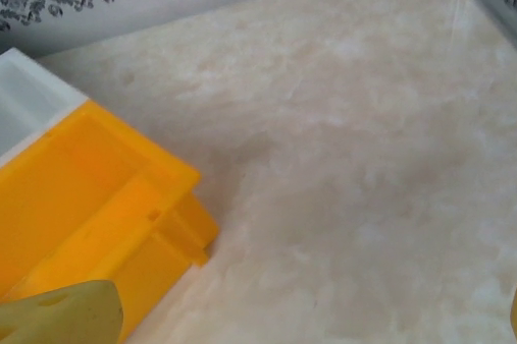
How much space is there between your fingertips and the orange bin at (93, 205)?
a: 0.027 metres
b: 0.059 metres
c: 0.281 metres
d: 0.128 metres
c

